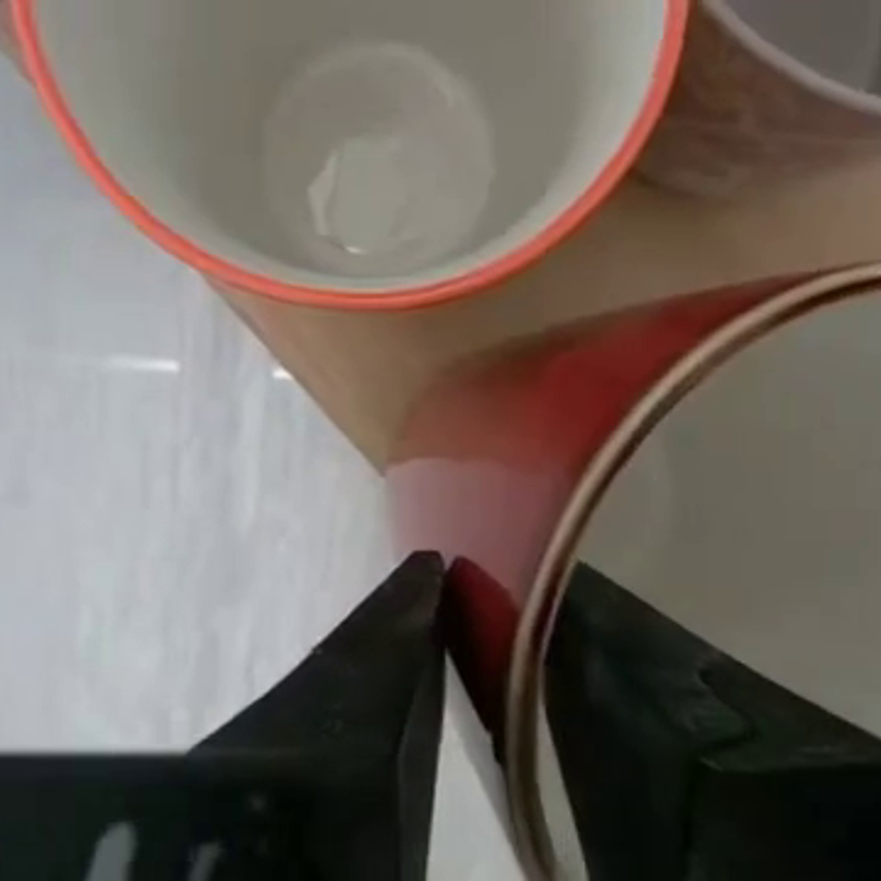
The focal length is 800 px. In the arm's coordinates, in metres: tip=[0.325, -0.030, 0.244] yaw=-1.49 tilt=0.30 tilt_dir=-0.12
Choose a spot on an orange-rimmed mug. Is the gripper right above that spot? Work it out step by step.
Orange-rimmed mug: at (356, 135)
Where the gripper would land: (508, 586)
Offset right in the image ≈ -0.024 m
Offset up in the image ≈ 0.094 m
Image right, in the arm's axes = (cos(yaw), sin(yaw)) = (cos(-1.49), sin(-1.49)) = (0.081, -0.997)
Image up, in the arm's axes = (-sin(yaw), cos(yaw)) = (0.997, 0.081)
Move = offset right * image right + offset up * image up = -0.024 * (0.081, -0.997) + 0.094 * (0.997, 0.081) = (0.092, 0.032) m
New position = tip + move = (0.325, -0.030) + (0.092, 0.032) = (0.417, 0.002) m
Distance to move = sqrt(0.092^2 + 0.032^2) = 0.097 m
Lined up (within 0.02 m)? 0.097 >= 0.02, so no
